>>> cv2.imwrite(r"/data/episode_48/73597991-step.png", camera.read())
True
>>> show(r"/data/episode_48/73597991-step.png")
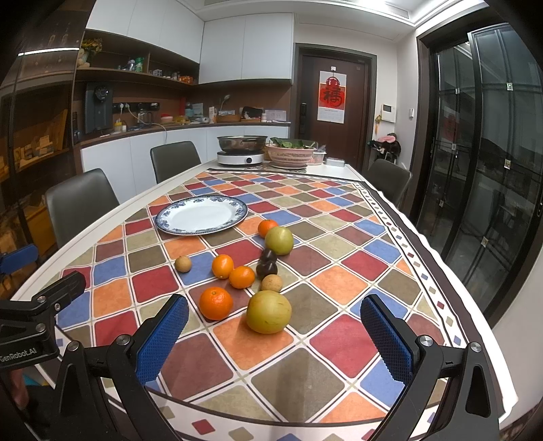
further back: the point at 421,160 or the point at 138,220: point at 421,160
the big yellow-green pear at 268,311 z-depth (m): 0.196
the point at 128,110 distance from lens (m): 1.188
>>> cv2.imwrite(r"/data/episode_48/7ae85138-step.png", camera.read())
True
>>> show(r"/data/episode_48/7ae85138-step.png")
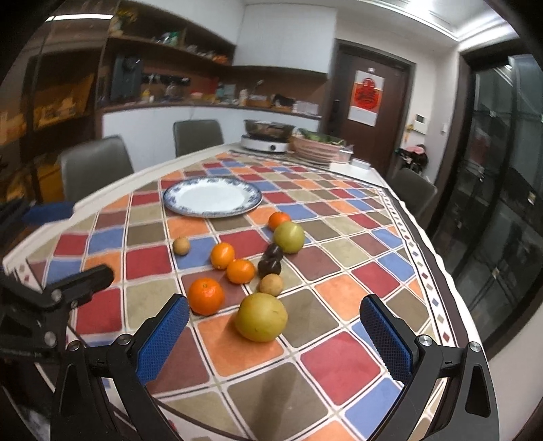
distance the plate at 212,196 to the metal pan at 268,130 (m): 0.590
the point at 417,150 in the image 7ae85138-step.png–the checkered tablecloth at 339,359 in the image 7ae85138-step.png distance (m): 2.372
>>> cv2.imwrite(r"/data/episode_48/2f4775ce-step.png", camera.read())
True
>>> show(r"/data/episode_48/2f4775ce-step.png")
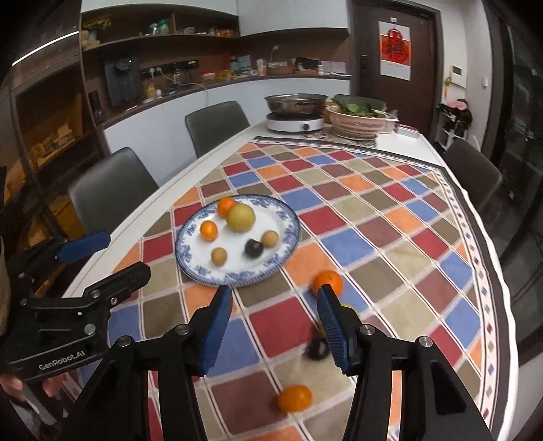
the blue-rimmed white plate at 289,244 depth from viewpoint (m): 0.320
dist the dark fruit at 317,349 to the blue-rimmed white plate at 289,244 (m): 0.166
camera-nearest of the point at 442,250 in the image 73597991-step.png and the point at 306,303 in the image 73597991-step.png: point at 306,303 in the image 73597991-step.png
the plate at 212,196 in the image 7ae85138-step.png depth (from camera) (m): 0.447
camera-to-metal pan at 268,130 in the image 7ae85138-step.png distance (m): 0.877
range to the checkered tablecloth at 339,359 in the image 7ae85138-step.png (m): 0.178
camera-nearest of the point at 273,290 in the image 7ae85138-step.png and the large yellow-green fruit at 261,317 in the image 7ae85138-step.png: large yellow-green fruit at 261,317 in the image 7ae85138-step.png
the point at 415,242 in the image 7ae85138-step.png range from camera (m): 0.430
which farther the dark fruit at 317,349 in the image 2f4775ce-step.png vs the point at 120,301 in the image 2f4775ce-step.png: dark fruit at 317,349 in the image 2f4775ce-step.png
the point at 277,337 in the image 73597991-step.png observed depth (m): 0.210
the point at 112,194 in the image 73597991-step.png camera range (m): 0.783
